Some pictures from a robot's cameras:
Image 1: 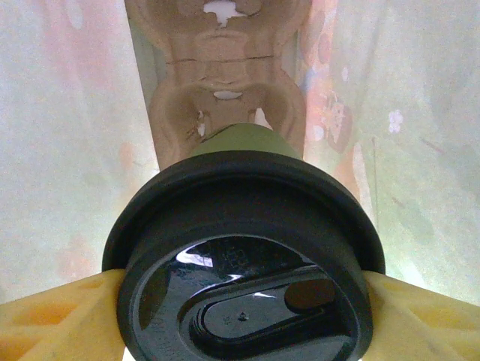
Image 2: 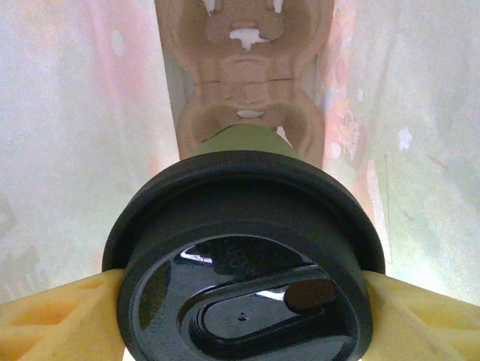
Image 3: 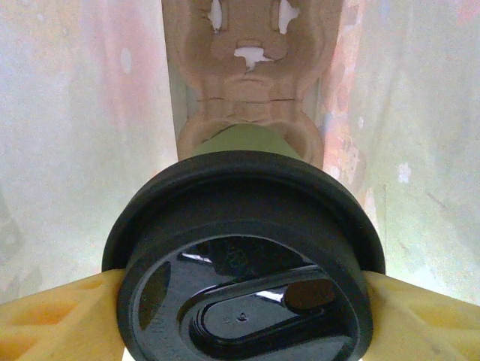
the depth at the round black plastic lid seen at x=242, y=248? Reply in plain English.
2.8in, roughly.

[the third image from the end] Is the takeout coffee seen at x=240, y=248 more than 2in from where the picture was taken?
yes

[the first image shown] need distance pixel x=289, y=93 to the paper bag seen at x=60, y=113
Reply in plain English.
It's about 5.4in.

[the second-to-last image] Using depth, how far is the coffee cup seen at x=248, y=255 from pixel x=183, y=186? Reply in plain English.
Just about 0.9in.

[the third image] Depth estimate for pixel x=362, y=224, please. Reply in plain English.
Looks like 3.2in.

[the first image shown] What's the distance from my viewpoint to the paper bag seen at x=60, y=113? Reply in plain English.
Roughly 4.3in from the viewpoint.

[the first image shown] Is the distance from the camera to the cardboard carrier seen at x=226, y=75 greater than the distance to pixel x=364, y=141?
yes

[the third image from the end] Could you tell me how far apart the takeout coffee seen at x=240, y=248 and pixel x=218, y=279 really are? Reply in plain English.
I'd say 0.4in.

